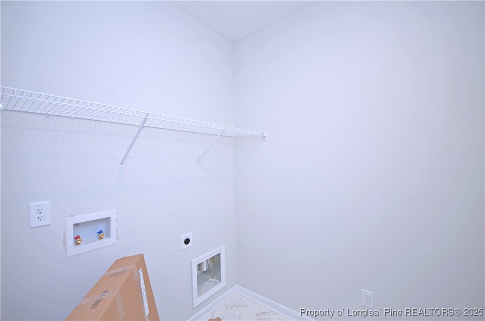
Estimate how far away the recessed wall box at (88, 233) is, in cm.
123.4
